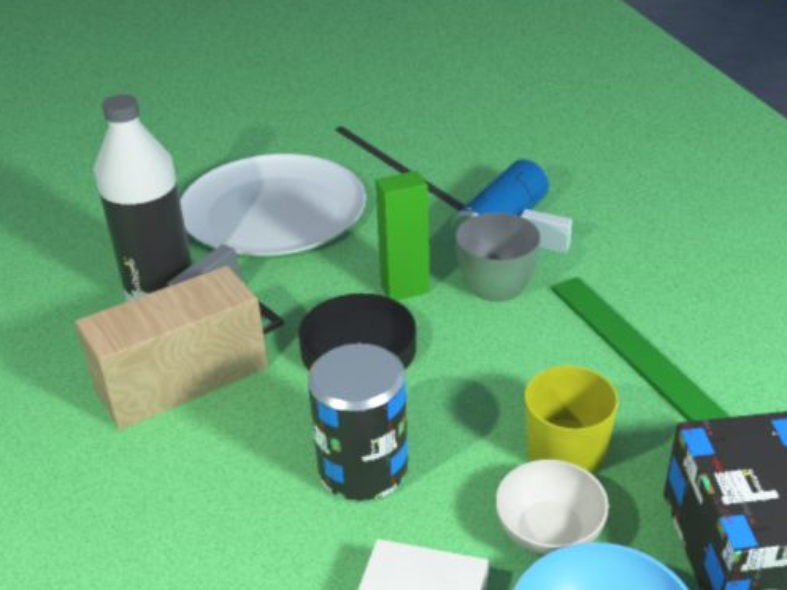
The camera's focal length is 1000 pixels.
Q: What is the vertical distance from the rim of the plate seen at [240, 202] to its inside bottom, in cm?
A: 1.5
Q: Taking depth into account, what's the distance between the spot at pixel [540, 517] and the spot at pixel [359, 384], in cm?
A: 18.0
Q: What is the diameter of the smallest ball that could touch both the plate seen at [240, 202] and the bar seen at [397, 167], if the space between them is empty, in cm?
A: 6.1
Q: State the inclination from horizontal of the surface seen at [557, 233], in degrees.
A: 90
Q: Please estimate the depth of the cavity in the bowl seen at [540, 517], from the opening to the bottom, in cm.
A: 2.9
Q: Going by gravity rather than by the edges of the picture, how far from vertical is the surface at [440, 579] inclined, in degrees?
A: 90
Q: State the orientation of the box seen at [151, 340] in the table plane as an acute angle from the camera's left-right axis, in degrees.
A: 32
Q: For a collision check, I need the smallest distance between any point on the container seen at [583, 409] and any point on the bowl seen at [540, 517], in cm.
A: 0.7
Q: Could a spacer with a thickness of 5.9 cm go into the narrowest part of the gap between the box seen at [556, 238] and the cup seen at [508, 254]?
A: no
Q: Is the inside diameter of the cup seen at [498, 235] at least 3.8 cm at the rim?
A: yes
